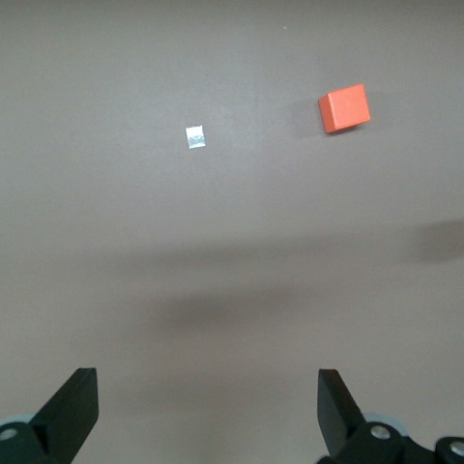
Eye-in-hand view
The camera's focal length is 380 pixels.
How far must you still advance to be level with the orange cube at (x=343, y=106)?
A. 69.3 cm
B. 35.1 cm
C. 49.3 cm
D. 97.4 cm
B. 35.1 cm
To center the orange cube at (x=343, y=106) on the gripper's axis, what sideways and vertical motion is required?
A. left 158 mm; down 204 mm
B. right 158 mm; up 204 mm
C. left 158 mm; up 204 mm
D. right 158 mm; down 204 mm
B. right 158 mm; up 204 mm
